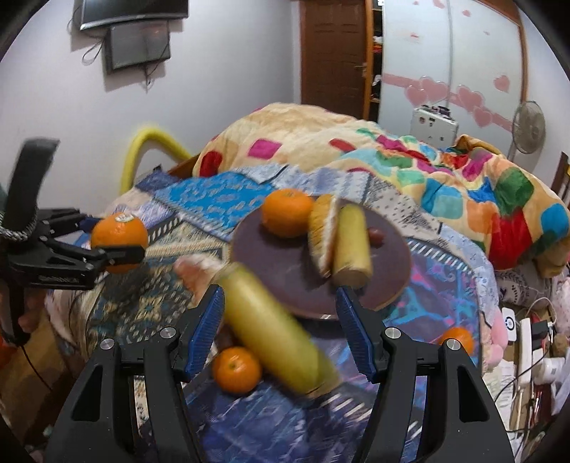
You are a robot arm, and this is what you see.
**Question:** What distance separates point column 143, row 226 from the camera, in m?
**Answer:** The camera is 0.195 m from point column 143, row 226.

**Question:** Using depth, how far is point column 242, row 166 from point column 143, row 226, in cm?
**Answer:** Roughly 45.8 cm.

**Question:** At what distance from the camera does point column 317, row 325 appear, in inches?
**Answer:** I'd estimate 6.8 in.

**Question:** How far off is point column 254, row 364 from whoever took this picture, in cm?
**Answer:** The camera is 12.7 cm from point column 254, row 364.

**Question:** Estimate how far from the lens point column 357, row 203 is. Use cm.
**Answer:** I'd say 28.6 cm.

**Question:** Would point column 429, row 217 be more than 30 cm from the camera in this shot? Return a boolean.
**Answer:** true

